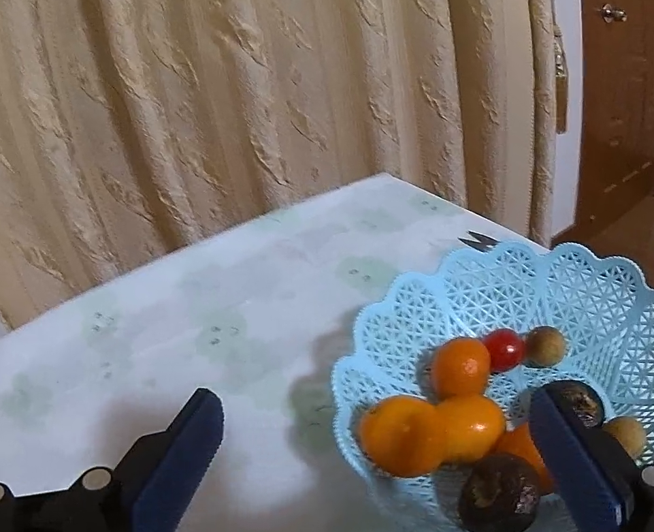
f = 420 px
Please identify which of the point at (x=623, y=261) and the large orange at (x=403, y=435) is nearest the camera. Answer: the large orange at (x=403, y=435)
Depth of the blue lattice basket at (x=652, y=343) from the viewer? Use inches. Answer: 7.7 inches
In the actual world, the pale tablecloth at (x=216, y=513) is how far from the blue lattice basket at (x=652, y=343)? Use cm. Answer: 27.9 centimeters
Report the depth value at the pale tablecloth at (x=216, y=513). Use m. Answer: 0.204 meters
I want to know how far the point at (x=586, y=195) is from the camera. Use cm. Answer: 138.0 centimeters
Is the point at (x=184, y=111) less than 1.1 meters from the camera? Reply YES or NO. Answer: YES
